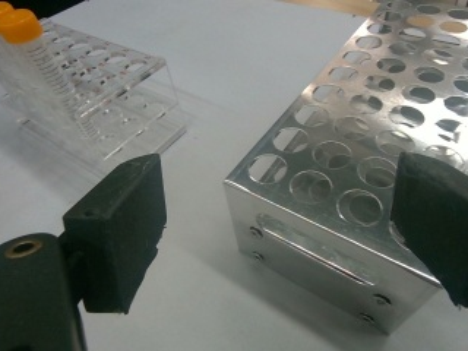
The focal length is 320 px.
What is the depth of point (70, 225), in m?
0.067
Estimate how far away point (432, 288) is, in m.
0.122
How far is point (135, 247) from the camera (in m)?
0.079
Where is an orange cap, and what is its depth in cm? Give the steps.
Position in the image: (18, 25)
Edge pixels: (2, 34), (37, 19)
Size in the image = √((37 - 2)² + (34 - 19)²) = 38 px
Actual size ≈ 2.0 cm
Depth = focal length · actual size / size in the image = 320 · 2.0 / 38 = 16.8 cm
